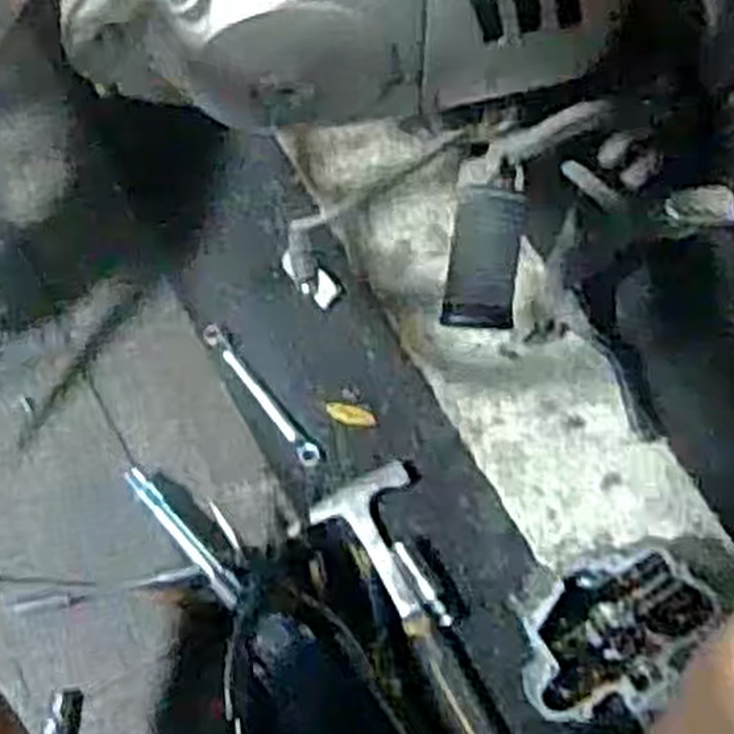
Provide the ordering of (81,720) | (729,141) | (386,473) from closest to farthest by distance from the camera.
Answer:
(729,141), (81,720), (386,473)

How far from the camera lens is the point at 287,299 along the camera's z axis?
0.945m

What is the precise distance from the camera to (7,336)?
913 mm

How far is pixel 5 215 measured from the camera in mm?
947

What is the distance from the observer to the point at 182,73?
0.556 m

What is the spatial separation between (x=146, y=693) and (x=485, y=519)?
321mm

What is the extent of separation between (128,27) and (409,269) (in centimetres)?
44.9

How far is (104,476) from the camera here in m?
0.886

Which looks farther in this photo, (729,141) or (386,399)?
(386,399)

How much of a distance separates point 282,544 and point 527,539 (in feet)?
0.688

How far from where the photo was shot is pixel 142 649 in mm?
833

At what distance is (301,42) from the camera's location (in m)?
0.544

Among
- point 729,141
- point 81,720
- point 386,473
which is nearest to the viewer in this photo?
point 729,141

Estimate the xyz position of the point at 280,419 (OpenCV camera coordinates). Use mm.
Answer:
(-79, 48, 908)

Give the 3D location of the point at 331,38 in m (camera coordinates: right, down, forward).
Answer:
(-0.020, -0.173, 0.543)

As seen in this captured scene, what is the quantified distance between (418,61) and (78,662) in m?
0.557

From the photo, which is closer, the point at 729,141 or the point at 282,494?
the point at 729,141

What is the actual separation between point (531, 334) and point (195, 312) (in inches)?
12.17

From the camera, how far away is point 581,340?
0.918 metres

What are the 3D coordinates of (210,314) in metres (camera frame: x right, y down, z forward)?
(-0.148, -0.049, 0.944)

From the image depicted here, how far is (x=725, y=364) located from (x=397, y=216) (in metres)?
0.318

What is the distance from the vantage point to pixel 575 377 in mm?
926
